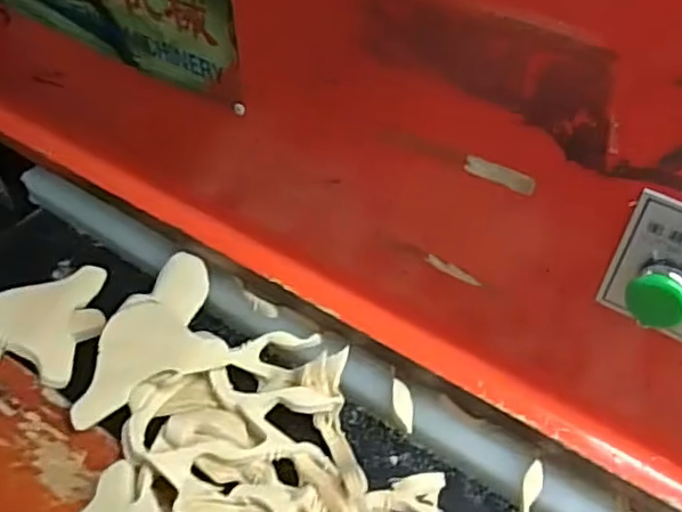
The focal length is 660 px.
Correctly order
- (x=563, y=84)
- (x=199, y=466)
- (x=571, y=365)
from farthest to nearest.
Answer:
(x=571, y=365) → (x=199, y=466) → (x=563, y=84)

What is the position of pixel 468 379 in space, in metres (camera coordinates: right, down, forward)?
(0.097, 0.093, 0.495)

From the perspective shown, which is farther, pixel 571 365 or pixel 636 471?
pixel 571 365

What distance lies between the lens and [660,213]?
0.319 meters

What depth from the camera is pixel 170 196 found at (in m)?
0.642

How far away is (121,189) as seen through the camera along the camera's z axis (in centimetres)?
63.8

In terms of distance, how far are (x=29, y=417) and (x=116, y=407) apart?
0.074m

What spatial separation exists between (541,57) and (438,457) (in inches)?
13.88

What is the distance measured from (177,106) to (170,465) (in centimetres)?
31.2

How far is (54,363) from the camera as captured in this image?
57.4 cm

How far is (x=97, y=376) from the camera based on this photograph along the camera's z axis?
0.551 metres

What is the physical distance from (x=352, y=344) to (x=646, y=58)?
0.343 meters

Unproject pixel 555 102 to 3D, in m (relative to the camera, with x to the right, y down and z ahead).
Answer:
(0.107, -0.077, 0.315)

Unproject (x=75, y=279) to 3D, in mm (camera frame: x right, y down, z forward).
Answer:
(-239, 21, 637)

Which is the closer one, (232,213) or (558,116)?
(558,116)

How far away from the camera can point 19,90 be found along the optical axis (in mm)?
641

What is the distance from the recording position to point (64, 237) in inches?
27.71

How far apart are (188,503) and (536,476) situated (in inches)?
9.89

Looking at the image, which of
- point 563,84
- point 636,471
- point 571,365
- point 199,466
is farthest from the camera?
point 571,365

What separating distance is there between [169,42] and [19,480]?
0.340 metres

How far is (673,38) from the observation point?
26.1 centimetres

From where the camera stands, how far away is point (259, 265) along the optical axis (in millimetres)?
576

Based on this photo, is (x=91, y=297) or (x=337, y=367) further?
(x=91, y=297)
